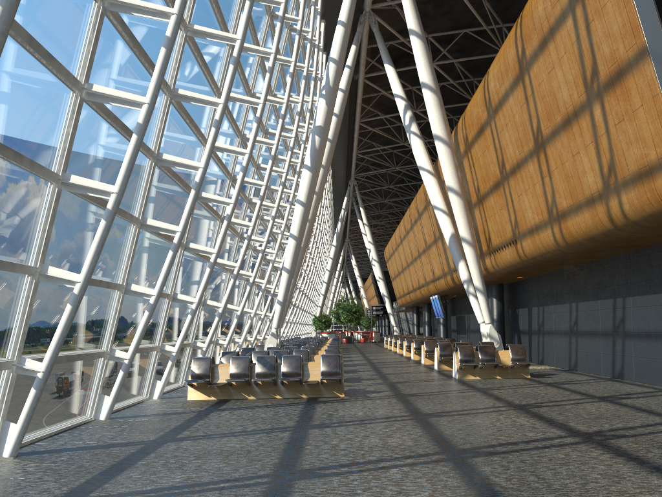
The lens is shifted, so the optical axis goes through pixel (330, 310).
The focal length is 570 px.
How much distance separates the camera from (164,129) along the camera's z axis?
9.56 meters

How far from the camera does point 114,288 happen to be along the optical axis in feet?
29.5

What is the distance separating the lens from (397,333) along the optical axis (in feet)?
172

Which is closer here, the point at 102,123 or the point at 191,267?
the point at 102,123

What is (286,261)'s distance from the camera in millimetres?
19166

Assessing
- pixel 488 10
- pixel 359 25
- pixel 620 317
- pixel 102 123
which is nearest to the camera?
pixel 102 123

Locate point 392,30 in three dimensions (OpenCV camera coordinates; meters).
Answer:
(2.79, -12.78, 26.01)

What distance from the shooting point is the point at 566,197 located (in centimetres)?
1200

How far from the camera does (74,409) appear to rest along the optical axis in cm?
877

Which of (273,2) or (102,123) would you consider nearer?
(102,123)

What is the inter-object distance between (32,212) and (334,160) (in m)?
38.1

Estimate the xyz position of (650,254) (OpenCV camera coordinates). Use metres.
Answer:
(6.99, -1.22, 12.48)

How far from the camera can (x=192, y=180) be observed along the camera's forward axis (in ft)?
39.0

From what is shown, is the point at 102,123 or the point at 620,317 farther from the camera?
the point at 620,317

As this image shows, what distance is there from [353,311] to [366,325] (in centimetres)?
1009

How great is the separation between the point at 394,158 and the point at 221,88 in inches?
1564

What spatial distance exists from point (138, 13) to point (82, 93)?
3.82 ft

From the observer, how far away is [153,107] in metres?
6.77

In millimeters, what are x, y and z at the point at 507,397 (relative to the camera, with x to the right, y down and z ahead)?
(3432, 1679, 11062)

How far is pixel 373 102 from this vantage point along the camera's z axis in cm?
3702

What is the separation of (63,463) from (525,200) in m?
12.0

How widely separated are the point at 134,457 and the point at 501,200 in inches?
501

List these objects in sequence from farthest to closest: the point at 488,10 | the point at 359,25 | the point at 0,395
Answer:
the point at 488,10, the point at 359,25, the point at 0,395
